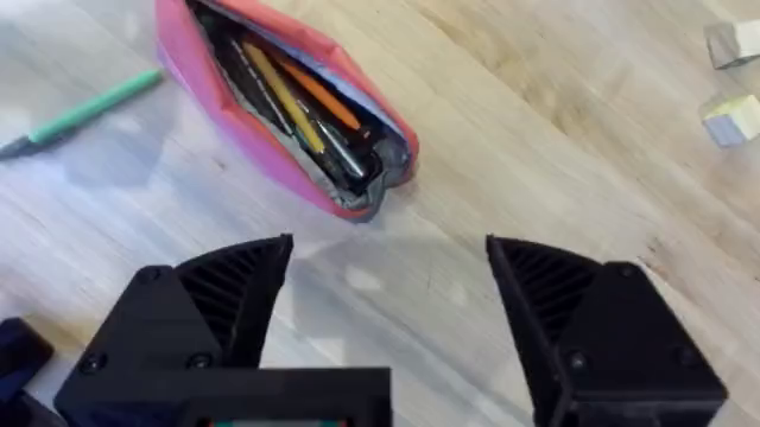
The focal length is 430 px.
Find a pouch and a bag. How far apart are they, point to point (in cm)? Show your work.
Pouch: at (188, 55), depth ≈ 29.3 cm
Bag: at (265, 131), depth ≈ 28.8 cm
Difference in the image plane ≈ 7.5 cm
Depth difference = 29.3 − 28.8 = 0.5 cm
Total distance = √(difference in the image plane² + depth difference²) = √(7.5² + 0.5²) = 7.5 cm
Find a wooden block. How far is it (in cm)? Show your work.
Location: (732, 37)
Edge pixels: (732, 24), (735, 66)
Apparent size = √((735 − 732)² + (66 − 24)²) = 42 px
True size ≈ 3.6 cm
Depth = focal length × true size / apparent size = 430 × 3.6 / 42 = 36.9 cm
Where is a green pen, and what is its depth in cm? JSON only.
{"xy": [32, 142], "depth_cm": 35.0}
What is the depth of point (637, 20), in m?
0.399
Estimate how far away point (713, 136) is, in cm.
40.1
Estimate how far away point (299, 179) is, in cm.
29.0
